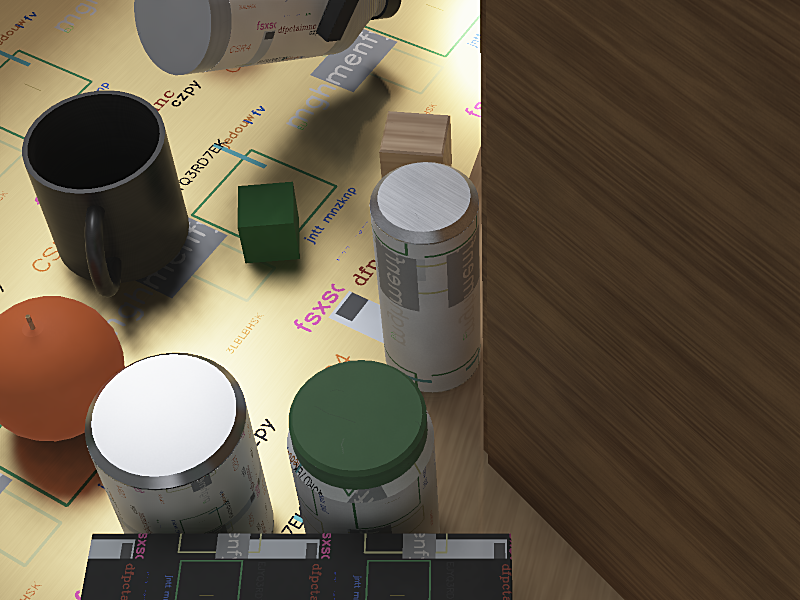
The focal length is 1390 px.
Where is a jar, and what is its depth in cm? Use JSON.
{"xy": [363, 452], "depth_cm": 60.8}
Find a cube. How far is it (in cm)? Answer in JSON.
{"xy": [268, 222], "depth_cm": 80.3}
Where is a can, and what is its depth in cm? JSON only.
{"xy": [428, 273], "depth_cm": 67.6}
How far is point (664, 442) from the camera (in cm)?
55.9
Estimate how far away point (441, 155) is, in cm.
81.5
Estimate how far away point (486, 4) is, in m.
0.489
